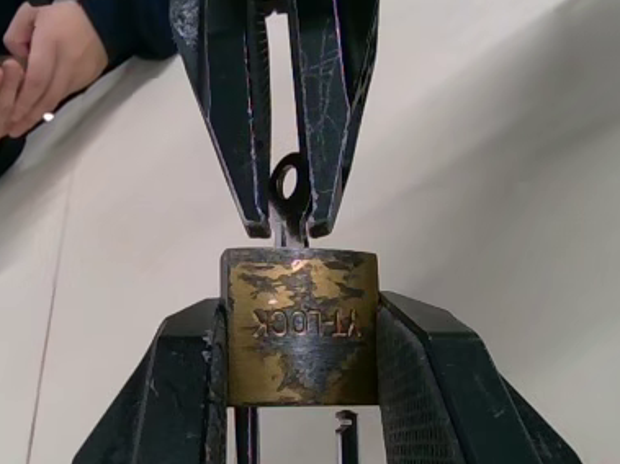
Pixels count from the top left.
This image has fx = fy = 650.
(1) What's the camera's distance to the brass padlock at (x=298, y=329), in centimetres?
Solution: I'd estimate 9.9 cm.
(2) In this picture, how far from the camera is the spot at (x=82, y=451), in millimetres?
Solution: Roughly 65 mm from the viewpoint.
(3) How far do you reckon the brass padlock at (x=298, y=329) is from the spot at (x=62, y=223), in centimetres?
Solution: The distance is about 48.8 cm.
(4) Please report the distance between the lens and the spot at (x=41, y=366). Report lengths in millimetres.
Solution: 398 mm or so.
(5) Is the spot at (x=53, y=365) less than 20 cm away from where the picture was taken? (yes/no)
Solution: No.
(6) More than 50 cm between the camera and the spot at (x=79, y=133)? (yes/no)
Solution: Yes.
